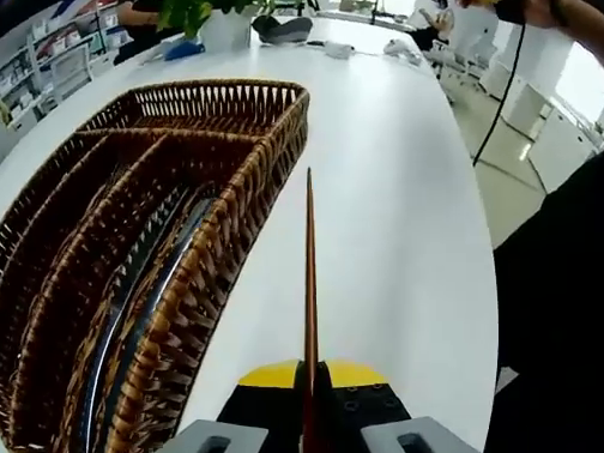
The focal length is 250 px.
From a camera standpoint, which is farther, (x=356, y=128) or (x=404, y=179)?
(x=356, y=128)

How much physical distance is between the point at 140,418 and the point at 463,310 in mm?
189

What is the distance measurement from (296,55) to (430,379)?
0.587 metres

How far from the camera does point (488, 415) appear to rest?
0.090m

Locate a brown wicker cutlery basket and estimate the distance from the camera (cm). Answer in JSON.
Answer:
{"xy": [275, 151], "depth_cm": 16.0}

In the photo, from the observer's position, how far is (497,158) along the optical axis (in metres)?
1.623

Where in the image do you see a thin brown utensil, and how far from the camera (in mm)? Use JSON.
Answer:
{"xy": [309, 283], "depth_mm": 144}

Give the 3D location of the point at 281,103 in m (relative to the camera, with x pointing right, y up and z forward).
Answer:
(-0.020, 0.119, 0.223)

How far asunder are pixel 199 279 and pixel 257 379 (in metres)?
0.049

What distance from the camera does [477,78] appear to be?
9.891ft

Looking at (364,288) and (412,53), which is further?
(412,53)

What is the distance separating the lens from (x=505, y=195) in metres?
1.329

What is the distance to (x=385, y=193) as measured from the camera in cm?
19.6

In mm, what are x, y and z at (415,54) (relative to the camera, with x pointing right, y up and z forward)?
(302, 478, 519)

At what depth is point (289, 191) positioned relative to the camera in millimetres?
192

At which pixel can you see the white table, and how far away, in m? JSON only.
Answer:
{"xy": [398, 223], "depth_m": 0.178}

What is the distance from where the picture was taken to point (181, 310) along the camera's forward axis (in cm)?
9.1

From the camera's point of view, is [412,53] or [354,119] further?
[412,53]

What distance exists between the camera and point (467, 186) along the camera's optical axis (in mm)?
214

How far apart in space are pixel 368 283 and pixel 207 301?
9.3cm
